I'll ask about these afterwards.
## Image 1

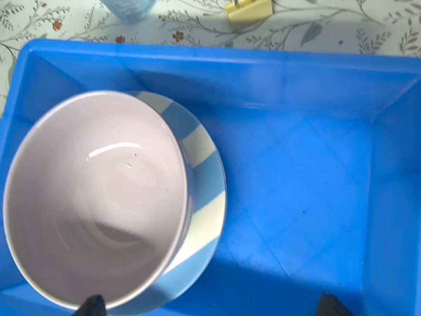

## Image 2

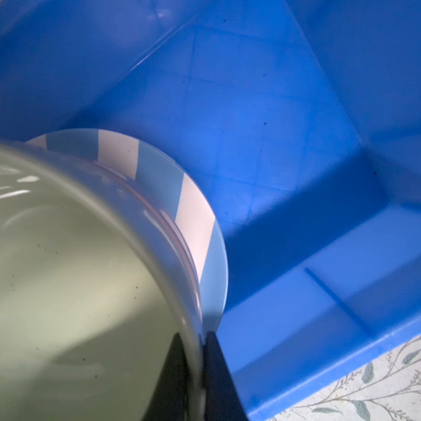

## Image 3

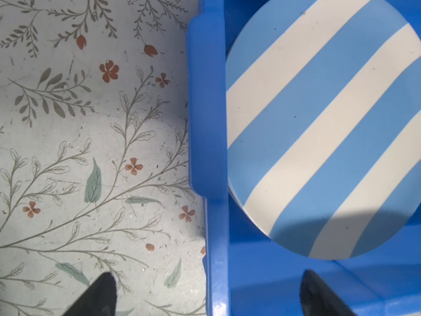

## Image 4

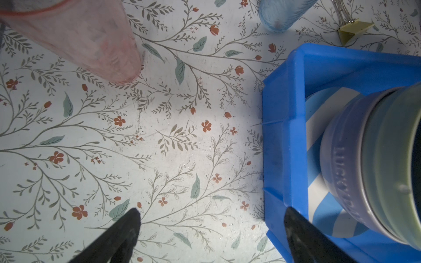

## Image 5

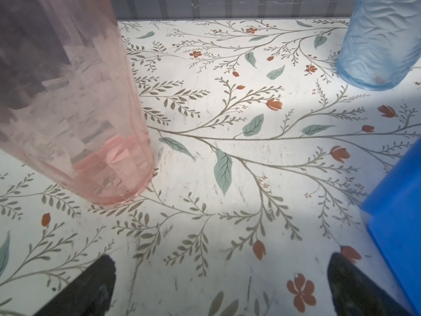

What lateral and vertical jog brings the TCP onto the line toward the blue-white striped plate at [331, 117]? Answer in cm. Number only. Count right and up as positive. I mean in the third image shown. (10.5, 1.8)
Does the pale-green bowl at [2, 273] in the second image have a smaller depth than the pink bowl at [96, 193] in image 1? yes
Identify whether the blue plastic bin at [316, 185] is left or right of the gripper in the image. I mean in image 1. right
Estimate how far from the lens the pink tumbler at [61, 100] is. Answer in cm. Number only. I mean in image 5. 8.9
